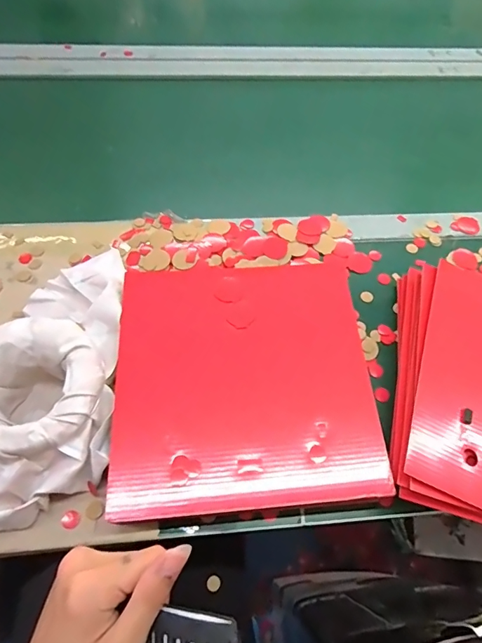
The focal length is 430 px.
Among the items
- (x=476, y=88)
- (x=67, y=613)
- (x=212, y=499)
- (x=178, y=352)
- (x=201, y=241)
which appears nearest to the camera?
(x=67, y=613)

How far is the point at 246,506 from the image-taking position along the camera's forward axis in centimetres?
35.5

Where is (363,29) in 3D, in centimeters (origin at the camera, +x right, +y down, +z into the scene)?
(36.9, -87.7, 124.0)

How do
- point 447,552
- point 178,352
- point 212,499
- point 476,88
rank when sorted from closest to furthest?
point 212,499 → point 178,352 → point 476,88 → point 447,552

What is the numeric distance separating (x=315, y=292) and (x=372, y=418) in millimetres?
126

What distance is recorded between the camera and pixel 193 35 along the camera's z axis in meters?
0.992

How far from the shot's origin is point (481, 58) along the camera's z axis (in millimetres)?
705

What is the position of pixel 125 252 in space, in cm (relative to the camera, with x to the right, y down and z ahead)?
(-13.1, -7.9, 48.9)

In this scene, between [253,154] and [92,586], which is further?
[253,154]

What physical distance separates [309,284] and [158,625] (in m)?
0.288

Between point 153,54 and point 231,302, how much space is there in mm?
535

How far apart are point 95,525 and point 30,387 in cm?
13.7

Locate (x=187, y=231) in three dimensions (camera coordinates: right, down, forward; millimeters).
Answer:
(-62, -106, 500)

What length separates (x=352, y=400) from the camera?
1.228 feet

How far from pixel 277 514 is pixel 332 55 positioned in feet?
2.398

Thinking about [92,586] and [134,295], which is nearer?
[92,586]

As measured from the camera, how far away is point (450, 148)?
2.887 feet

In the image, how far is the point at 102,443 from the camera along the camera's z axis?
0.358m

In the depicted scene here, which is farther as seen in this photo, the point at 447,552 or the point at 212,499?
the point at 447,552

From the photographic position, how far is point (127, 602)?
251mm

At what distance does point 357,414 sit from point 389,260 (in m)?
0.211

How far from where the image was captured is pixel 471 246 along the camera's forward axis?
0.504 meters

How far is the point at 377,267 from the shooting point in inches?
19.19
